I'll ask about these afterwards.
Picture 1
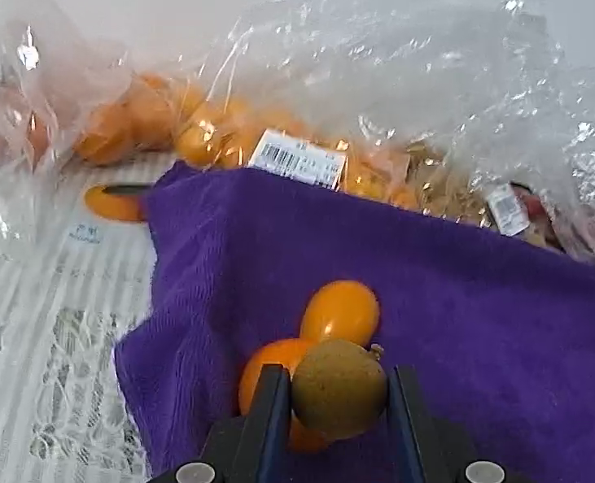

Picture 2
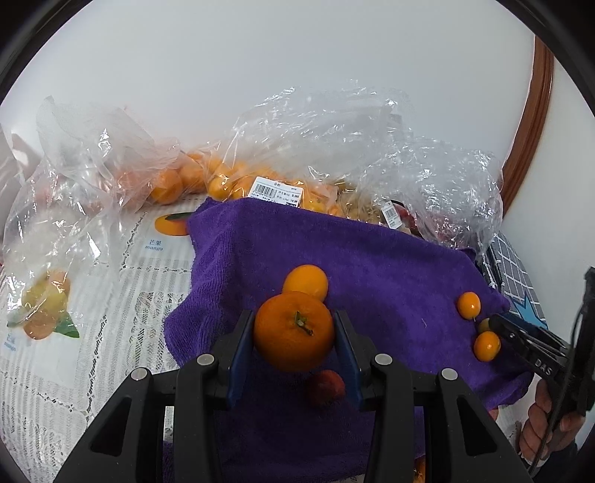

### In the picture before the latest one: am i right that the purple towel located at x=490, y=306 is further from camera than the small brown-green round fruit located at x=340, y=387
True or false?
true

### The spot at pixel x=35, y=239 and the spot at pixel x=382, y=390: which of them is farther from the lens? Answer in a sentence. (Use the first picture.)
The spot at pixel x=35, y=239, it's more distant.

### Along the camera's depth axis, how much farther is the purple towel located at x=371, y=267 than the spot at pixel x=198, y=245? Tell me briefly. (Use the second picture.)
Around 49 mm deeper.

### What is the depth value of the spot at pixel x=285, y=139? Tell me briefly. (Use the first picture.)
About 324 mm.

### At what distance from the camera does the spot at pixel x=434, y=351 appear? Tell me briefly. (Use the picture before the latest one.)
Roughly 246 mm.

